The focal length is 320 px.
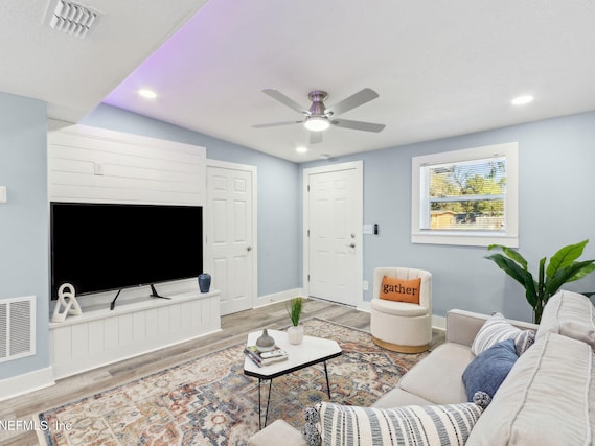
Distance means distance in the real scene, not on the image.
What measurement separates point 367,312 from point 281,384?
2.37 m

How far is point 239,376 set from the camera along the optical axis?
2.67m

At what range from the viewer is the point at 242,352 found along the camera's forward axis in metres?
3.16

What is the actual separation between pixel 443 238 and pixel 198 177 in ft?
10.4

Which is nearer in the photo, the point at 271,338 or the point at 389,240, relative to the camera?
the point at 271,338

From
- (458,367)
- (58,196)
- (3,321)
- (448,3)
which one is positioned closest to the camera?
(448,3)

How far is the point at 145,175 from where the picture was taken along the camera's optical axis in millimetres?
3564

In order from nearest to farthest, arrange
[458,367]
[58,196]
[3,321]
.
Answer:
1. [458,367]
2. [3,321]
3. [58,196]

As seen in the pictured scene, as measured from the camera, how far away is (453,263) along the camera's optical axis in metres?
3.90

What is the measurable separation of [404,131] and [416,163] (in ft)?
2.08

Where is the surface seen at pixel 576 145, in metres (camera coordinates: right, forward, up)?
(2.71, 3.14, 0.75)

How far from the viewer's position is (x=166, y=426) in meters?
2.03

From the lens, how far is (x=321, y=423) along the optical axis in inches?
35.5

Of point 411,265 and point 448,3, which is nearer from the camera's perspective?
point 448,3

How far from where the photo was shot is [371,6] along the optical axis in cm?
169

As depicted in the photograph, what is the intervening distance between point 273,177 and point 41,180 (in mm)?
3135

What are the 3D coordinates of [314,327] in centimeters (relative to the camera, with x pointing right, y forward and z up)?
(20, 392, -129)

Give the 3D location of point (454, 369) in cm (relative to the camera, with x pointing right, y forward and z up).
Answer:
(94, 193, -88)

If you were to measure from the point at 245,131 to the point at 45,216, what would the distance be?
2242 millimetres

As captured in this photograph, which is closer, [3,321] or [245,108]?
[3,321]

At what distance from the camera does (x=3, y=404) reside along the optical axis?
88.9 inches

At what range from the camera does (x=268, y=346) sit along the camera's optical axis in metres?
2.16

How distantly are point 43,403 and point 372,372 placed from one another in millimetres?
2557
